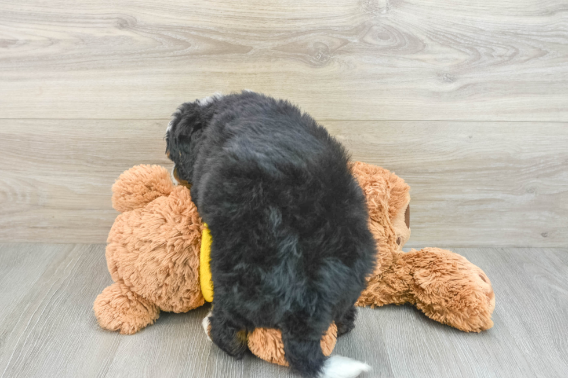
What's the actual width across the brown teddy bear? 30.0 cm
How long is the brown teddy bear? 52.0 cm
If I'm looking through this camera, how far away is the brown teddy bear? 72.3 cm
